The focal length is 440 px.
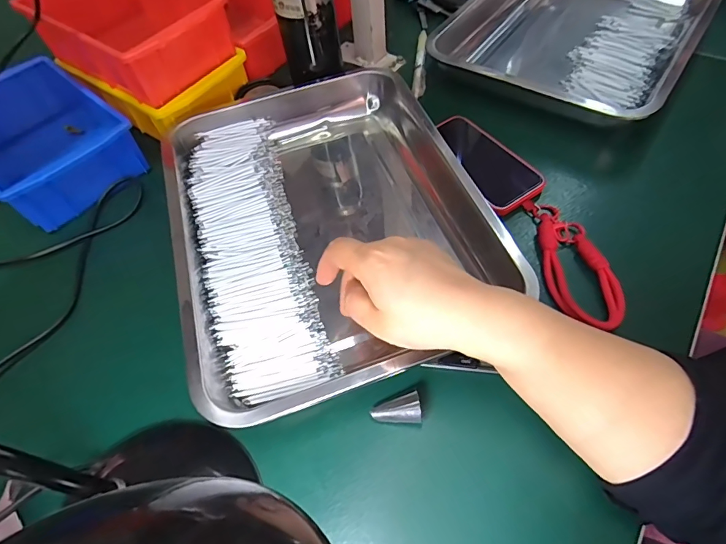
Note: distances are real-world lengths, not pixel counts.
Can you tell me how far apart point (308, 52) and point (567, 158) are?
321 millimetres

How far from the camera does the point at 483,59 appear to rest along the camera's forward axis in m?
0.562

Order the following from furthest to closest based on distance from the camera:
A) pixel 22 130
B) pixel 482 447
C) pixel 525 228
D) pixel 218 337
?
pixel 22 130
pixel 525 228
pixel 218 337
pixel 482 447

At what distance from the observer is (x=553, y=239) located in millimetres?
379

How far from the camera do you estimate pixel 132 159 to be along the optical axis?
46.7 centimetres

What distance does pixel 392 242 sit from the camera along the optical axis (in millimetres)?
280

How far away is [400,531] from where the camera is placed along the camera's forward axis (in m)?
0.284

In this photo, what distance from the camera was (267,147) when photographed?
0.474 meters

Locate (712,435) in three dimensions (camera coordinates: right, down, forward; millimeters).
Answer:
(198, 93, 240)

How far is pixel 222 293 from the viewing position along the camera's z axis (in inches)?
14.28

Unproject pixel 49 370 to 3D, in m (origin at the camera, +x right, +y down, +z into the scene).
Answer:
(-0.255, 0.081, 0.367)

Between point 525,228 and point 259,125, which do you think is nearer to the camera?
point 525,228

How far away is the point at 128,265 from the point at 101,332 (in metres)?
0.070

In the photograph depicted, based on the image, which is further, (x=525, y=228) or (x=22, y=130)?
(x=22, y=130)

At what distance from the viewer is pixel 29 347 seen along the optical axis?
38.0cm

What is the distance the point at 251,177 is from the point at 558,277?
29.5 cm

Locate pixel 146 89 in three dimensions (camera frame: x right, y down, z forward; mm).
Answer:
(-214, -180, 441)

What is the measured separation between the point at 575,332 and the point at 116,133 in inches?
17.74

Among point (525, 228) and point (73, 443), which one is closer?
point (73, 443)

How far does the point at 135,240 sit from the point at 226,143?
0.136 m

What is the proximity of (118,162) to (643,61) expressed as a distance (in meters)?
0.605

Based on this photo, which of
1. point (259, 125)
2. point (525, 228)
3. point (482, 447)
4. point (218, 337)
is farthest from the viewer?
point (259, 125)

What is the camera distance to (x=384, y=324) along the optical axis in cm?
27.2
